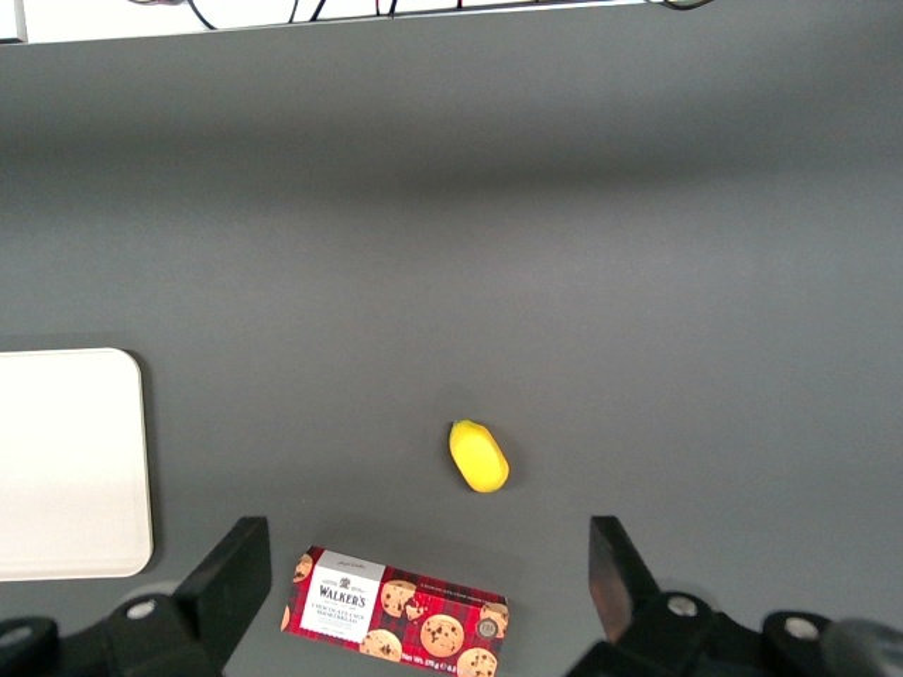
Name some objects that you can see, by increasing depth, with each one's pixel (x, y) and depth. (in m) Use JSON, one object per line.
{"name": "red cookie box", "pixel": [384, 612], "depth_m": 0.559}
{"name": "yellow toy lemon", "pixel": [473, 447], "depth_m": 0.562}

